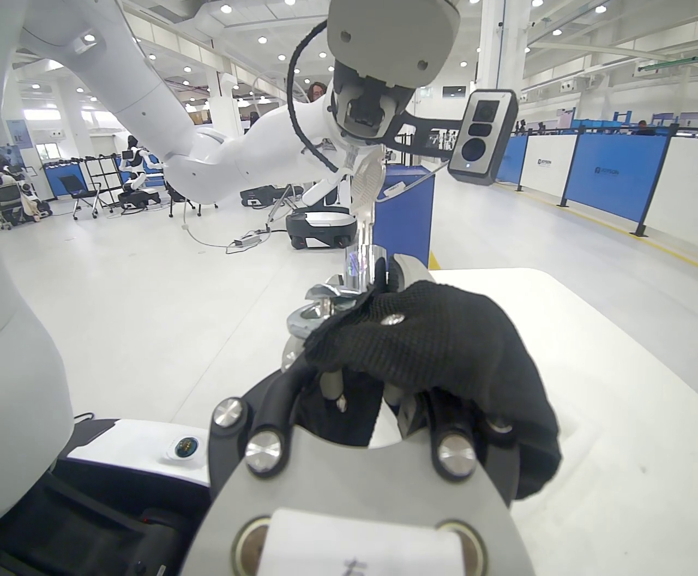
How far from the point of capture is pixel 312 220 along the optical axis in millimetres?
2601

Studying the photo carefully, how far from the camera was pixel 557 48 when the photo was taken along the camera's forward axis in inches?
187.85

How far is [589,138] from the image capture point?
3.426m

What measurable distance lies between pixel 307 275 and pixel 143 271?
1574 millimetres

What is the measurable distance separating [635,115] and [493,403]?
6.623m

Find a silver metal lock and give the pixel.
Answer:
(322,313)

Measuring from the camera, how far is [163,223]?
3.632 m

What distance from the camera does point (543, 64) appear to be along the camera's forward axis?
16.457 ft

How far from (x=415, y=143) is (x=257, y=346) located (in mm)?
1501

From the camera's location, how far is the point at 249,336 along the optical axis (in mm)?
1583

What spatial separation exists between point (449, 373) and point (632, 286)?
8.832ft

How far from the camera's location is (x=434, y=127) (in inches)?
9.12

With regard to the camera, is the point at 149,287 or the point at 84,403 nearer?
the point at 84,403

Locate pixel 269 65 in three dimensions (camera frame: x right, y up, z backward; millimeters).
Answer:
(-1881, 4646, -5396)

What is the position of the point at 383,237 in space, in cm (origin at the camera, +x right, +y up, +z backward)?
(14.8, 22.2, -138.7)

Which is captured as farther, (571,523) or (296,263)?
(296,263)

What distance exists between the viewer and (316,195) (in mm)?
2458

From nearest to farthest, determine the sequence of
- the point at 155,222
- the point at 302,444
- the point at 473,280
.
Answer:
1. the point at 302,444
2. the point at 473,280
3. the point at 155,222
